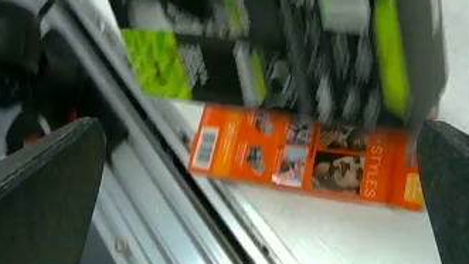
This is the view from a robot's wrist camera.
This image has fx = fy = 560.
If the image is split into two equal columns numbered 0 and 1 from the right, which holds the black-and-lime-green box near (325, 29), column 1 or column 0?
column 0
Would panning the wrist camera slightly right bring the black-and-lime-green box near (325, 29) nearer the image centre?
yes
